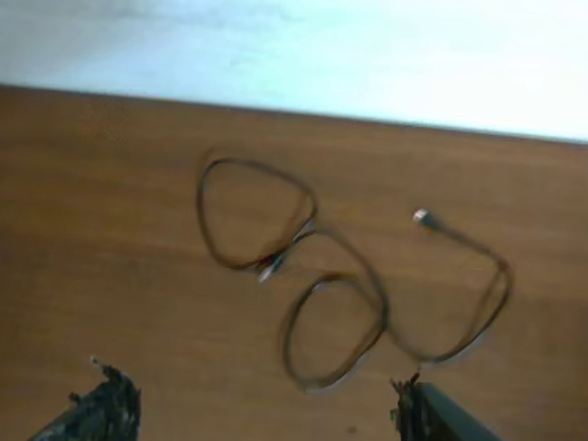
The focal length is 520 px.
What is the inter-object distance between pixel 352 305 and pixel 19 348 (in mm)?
293

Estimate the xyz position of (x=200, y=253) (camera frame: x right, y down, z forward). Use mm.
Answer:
(-85, 29, 464)

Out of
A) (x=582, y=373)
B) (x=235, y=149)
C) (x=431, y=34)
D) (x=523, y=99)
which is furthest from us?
(x=235, y=149)

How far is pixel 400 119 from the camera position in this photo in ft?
1.638

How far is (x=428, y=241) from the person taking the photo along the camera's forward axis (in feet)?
1.505

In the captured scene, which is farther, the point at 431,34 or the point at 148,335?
the point at 148,335

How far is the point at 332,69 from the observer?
446 mm

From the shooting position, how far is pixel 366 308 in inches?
17.40

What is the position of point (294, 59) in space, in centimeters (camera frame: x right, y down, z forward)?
(0.0, -13.7, 44.1)

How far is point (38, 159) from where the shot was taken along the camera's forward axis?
19.75 inches

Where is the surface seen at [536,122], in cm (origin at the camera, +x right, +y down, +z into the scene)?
(22.3, -9.0, 47.8)

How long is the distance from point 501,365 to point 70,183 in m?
0.421

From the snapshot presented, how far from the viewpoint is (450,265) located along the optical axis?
451 mm

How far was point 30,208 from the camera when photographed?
0.485 m

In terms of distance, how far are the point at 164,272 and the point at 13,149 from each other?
8.14 inches

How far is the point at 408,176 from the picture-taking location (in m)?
0.479

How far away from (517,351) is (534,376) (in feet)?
0.076

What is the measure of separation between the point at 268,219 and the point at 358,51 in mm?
164

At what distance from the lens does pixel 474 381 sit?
419 mm

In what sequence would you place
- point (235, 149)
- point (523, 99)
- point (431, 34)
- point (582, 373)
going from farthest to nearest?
1. point (235, 149)
2. point (523, 99)
3. point (582, 373)
4. point (431, 34)

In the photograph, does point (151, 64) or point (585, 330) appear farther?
point (151, 64)

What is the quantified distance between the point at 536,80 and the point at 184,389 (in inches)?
15.17
